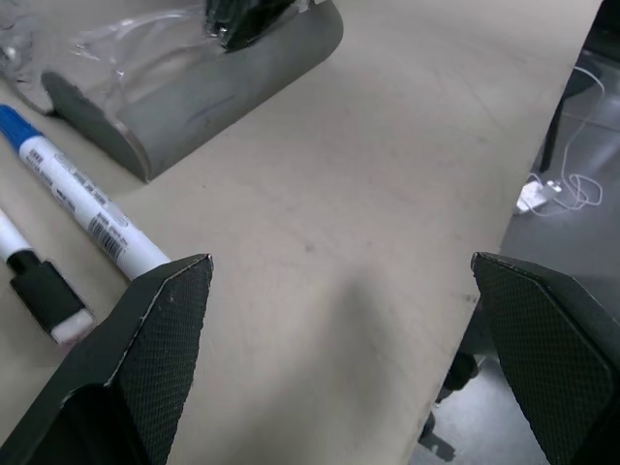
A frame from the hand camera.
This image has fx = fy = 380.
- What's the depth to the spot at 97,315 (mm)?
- Approximately 107 millimeters
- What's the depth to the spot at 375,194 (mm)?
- Approximately 156 millimeters
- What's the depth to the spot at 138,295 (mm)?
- Approximately 71 millimeters
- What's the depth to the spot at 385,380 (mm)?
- Approximately 108 millimeters
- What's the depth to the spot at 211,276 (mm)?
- Approximately 114 millimeters
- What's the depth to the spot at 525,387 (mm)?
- Approximately 77 millimeters
